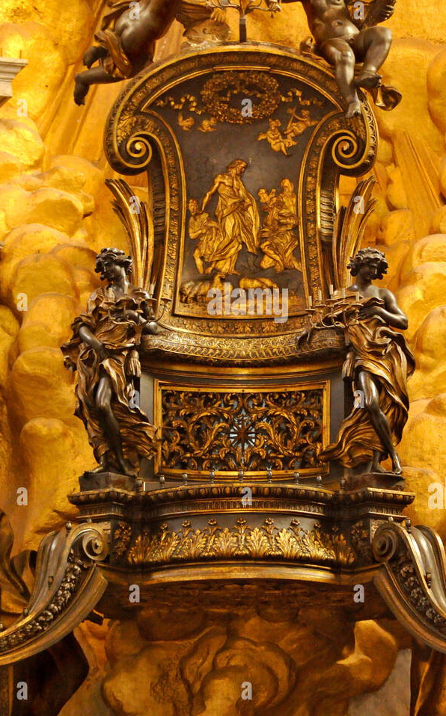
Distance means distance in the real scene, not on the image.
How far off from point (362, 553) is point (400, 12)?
521 cm

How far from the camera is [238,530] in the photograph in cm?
1082

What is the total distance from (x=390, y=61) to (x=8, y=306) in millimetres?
3674

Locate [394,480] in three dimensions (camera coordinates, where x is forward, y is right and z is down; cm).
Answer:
(1105, 111, 79)

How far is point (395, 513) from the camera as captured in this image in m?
11.0

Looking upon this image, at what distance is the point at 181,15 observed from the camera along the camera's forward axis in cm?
1298

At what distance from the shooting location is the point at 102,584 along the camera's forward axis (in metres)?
10.9

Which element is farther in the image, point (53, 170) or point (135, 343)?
point (53, 170)

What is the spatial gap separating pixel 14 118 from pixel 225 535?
14.9 ft

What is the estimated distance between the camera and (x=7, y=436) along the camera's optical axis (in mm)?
13166

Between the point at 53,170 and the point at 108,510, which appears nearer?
the point at 108,510

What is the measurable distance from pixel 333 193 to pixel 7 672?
407cm

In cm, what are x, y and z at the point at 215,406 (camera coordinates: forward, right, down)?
(1183, -5, 34)

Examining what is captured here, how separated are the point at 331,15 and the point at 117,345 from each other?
3.10 metres

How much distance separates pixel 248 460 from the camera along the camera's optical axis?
11.7 metres

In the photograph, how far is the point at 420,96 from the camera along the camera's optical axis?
1384 centimetres

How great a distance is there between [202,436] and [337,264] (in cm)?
157

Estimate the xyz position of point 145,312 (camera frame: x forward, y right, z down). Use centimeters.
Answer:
(1141, -51, -30)

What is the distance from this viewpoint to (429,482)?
1234 cm

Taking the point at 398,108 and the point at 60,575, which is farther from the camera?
the point at 398,108

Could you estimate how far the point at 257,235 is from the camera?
40.5 ft
